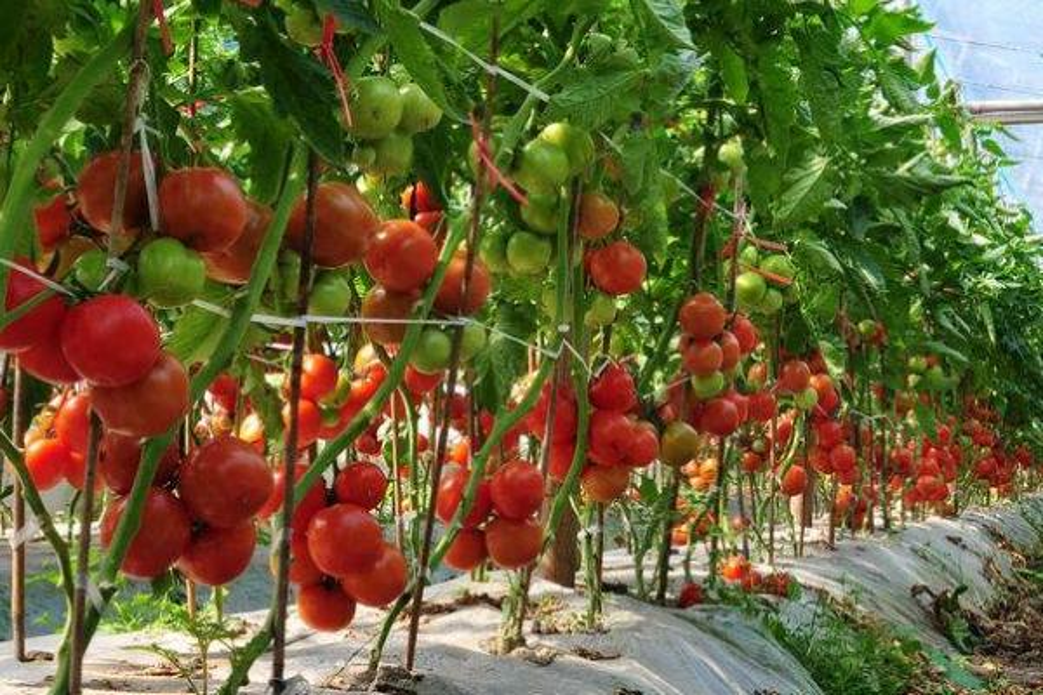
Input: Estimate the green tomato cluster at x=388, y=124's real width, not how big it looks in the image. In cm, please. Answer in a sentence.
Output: The physical width of the green tomato cluster at x=388, y=124 comes out to 8.9 cm.
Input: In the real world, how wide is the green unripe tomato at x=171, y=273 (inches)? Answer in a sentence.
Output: The width across the green unripe tomato at x=171, y=273 works out to 2.1 in.
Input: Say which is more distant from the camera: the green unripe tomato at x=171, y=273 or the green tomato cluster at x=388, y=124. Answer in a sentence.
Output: Between the green unripe tomato at x=171, y=273 and the green tomato cluster at x=388, y=124, the one lying at greater depth is the green tomato cluster.
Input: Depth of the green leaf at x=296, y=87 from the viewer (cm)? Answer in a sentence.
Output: The distance between the lens and the green leaf at x=296, y=87 is 133.9 cm.
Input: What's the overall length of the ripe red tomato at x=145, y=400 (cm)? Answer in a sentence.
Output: End to end, the ripe red tomato at x=145, y=400 spans about 6.8 cm.
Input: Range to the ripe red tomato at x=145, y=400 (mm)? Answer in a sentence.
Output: The ripe red tomato at x=145, y=400 appears at a camera distance of 1238 mm.
